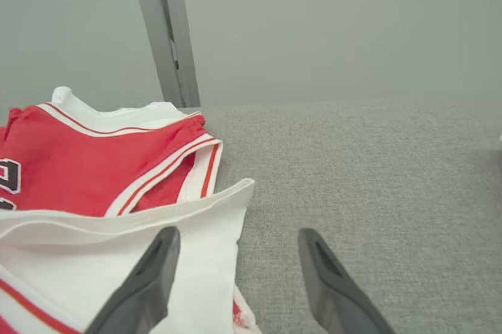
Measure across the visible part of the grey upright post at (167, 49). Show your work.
Physical size ≈ 7.8 cm
Endpoints: (151, 52), (191, 46)
Size in pixels = √((191 - 151)² + (52 - 46)²) = 40 px
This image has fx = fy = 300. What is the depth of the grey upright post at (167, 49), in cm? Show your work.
Distance = focal length × physical size / size in pixels = 300 × 7.8 / 40 = 58.5 cm
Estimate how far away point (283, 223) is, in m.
0.177
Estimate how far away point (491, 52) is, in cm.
51.1
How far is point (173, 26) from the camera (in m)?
0.547
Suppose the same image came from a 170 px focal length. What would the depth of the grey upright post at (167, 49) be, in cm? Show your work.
Distance = focal length × physical size / size in pixels = 170 × 7.8 / 40 = 33.1 cm
